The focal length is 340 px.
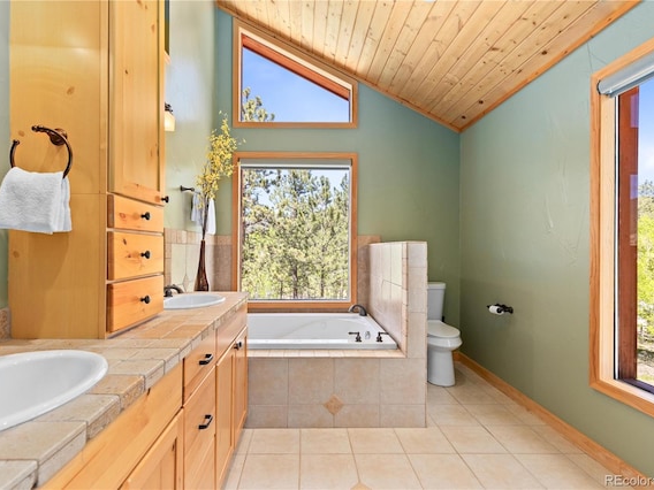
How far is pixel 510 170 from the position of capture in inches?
109

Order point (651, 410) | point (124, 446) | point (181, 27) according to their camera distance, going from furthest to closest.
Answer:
point (181, 27) > point (651, 410) > point (124, 446)

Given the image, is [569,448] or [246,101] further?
[246,101]

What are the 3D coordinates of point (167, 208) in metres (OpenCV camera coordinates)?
(-1.02, -0.23, 2.14)

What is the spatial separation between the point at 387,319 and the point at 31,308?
223cm

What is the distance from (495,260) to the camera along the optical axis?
9.60ft

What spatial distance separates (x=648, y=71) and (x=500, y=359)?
207 centimetres

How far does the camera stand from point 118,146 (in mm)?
1057

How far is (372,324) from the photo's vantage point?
2.92 metres

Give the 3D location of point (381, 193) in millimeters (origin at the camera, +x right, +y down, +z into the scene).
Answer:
(545, -519, 3500)

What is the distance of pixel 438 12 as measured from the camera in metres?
2.29

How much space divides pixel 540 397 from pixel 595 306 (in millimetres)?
799

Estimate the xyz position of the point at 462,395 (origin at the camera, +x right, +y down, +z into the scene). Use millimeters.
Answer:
(1041, 1165, 2711)

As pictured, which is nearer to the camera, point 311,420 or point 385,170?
point 311,420

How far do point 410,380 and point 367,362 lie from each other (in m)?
0.30

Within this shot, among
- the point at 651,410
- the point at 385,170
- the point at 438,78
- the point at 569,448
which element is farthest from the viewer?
the point at 385,170

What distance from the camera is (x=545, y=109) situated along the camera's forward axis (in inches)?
94.1

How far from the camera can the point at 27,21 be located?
1.00 meters

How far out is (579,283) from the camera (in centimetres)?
206

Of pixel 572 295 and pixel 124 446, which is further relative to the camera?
pixel 572 295

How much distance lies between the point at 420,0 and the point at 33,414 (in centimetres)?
277

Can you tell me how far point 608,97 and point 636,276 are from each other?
0.96 meters

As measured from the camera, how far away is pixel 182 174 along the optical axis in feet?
7.98
